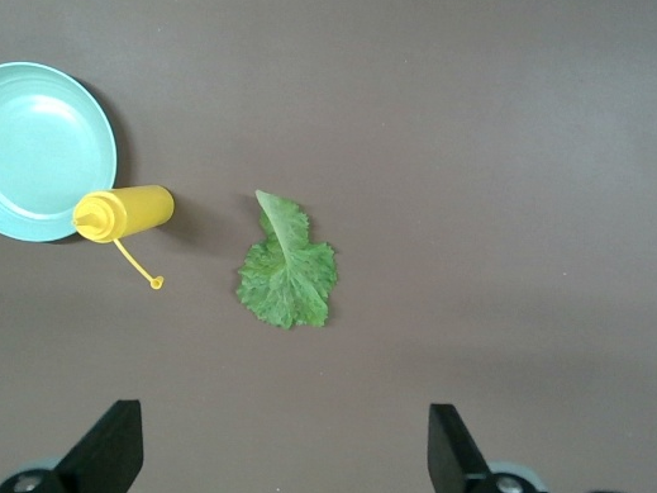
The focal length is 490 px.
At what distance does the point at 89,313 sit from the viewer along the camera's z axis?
1.961 ft

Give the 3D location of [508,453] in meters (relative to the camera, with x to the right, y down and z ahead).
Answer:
(0.226, 0.260, 0.621)

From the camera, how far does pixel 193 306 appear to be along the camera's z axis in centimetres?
59.4

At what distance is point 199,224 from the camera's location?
1.891 feet

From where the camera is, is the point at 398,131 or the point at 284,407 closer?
the point at 398,131

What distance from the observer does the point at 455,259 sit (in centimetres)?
57.8

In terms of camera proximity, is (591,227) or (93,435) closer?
(93,435)

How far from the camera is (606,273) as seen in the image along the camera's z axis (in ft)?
1.90

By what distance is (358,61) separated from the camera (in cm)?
54.1

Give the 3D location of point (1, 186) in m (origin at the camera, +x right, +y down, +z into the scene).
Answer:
(-0.384, -0.070, 0.564)

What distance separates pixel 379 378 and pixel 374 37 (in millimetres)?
399

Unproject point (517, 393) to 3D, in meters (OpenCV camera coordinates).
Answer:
(0.232, 0.181, 0.606)

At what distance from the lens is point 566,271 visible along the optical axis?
0.58m

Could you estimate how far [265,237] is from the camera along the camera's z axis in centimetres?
57.8

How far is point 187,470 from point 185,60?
0.51m

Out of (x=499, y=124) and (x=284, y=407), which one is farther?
(x=284, y=407)

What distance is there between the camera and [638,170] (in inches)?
21.92

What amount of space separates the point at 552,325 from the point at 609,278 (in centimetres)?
8.5

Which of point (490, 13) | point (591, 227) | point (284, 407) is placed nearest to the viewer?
point (490, 13)

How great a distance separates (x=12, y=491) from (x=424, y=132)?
517 mm

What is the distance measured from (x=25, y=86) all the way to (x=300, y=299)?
39.4 centimetres

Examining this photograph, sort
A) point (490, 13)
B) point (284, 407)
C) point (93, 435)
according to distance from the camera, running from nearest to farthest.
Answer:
1. point (93, 435)
2. point (490, 13)
3. point (284, 407)

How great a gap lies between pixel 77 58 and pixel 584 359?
27.25 inches
